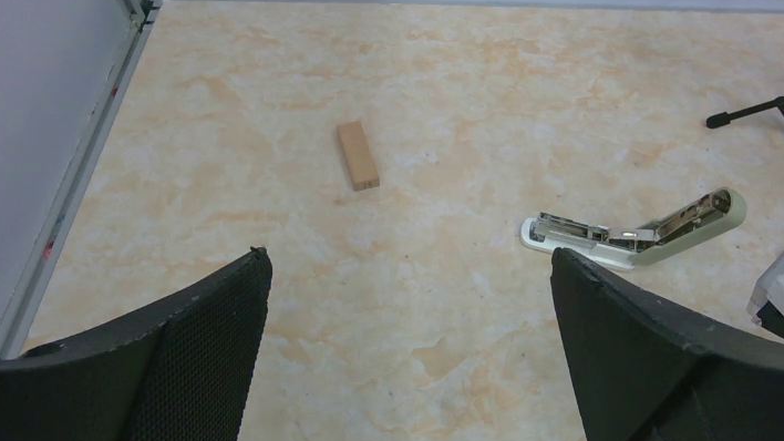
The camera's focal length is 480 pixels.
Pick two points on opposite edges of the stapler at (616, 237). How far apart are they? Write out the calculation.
Actual span: about 16.2 cm
Endpoints: (532, 249), (743, 220)
Span in the image = sqrt((743 - 532)^2 + (249 - 220)^2) = 213 px
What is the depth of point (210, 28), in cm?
58.8
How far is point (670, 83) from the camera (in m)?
0.571
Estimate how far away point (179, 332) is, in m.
0.088
